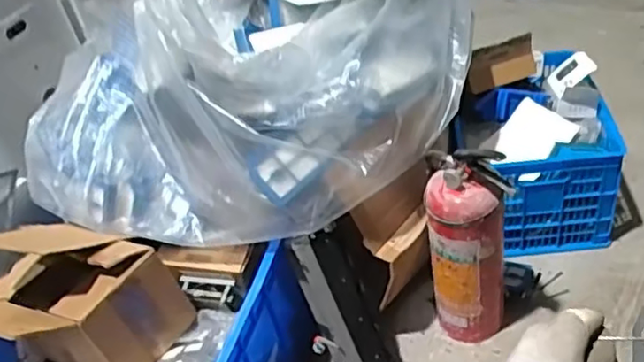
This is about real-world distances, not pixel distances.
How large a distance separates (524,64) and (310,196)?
2.031 ft

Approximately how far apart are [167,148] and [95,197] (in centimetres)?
14.3

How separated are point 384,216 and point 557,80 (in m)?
0.580

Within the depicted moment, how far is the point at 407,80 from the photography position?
102.9 centimetres

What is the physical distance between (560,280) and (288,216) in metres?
0.595

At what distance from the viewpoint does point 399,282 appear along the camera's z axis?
1176mm

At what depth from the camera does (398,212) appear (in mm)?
1112

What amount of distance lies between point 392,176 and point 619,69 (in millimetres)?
1199

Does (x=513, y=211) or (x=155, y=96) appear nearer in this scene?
(x=155, y=96)

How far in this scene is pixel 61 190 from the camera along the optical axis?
1.135 meters

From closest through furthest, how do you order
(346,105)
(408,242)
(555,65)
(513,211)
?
(346,105)
(408,242)
(513,211)
(555,65)

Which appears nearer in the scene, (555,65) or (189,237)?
(189,237)

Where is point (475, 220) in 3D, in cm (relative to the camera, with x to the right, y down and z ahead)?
(25.7, 6.6, 98.6)

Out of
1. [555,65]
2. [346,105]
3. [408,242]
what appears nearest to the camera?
[346,105]

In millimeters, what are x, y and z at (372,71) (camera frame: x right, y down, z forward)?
(89, -180, 1014)

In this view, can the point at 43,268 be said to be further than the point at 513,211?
No

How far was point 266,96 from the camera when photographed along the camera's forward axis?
1.037 meters

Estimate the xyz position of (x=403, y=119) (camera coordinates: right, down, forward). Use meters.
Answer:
(0.143, -0.105, 1.038)

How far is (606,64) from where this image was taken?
1.892m

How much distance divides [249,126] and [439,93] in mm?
349

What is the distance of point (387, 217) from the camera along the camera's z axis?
1102mm

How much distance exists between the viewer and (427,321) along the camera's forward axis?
1.287 m

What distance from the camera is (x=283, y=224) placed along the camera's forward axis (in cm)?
104.0
